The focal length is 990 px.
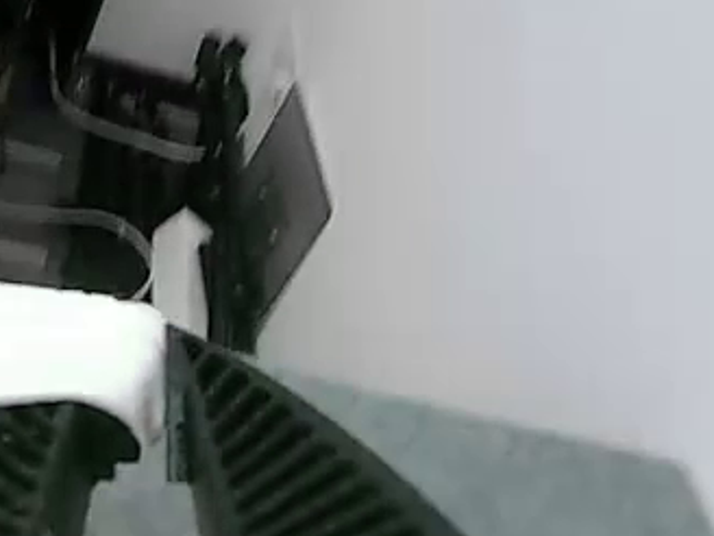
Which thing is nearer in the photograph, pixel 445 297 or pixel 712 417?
pixel 712 417

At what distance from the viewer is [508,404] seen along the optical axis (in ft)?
2.310

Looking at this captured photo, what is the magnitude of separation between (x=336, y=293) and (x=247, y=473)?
2.833 ft

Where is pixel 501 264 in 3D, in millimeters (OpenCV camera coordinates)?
(102, -3, 731)

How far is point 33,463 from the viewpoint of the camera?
100mm

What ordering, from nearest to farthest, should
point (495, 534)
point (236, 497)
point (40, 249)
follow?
point (236, 497)
point (495, 534)
point (40, 249)

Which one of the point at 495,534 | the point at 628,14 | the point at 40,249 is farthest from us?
the point at 40,249

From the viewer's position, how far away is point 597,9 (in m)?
0.667

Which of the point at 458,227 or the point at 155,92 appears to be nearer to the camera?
the point at 458,227

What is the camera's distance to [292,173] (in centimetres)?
106.3

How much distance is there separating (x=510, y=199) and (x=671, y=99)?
0.156 m

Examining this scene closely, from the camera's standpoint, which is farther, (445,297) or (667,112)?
(445,297)

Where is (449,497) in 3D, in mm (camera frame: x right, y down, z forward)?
(43, 109, 501)

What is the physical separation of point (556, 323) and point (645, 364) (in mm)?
81

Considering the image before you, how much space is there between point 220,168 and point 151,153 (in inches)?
6.61

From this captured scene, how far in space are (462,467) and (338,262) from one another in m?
0.471

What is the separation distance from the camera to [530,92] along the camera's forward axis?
0.725 meters

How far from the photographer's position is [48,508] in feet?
0.319

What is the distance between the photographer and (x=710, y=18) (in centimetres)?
57.9

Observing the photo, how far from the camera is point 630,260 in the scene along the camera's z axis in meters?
0.617

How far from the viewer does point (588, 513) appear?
0.527m

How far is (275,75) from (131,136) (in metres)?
0.268

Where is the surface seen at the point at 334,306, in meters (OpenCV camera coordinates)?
(-0.022, 0.037, 0.966)
